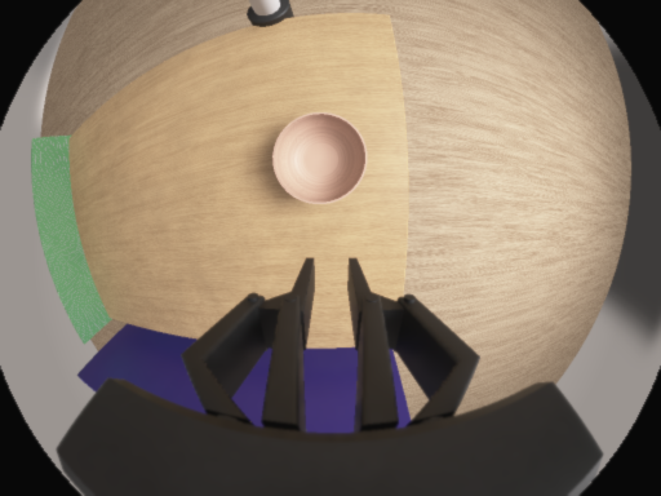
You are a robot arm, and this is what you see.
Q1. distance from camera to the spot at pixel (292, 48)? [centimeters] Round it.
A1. roughly 28 cm

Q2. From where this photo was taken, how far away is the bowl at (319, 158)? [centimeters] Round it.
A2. roughly 35 cm

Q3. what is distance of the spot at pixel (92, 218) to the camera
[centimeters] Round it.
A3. roughly 40 cm

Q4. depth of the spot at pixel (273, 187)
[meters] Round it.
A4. roughly 0.38 m

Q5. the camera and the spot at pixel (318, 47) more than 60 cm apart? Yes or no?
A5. no

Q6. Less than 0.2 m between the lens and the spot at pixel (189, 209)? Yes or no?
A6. no

